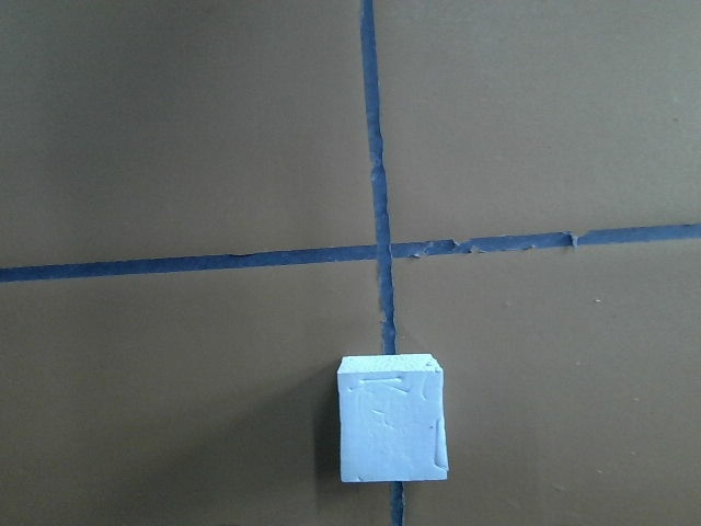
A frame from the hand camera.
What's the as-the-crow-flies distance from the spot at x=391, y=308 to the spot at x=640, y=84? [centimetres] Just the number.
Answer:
20.4
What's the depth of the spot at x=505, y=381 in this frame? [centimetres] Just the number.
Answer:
30.7
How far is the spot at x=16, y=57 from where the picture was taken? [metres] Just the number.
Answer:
0.326
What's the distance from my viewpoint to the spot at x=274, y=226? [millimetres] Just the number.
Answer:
315
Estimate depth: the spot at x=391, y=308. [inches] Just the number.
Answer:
12.2
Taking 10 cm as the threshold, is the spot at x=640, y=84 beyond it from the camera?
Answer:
Yes
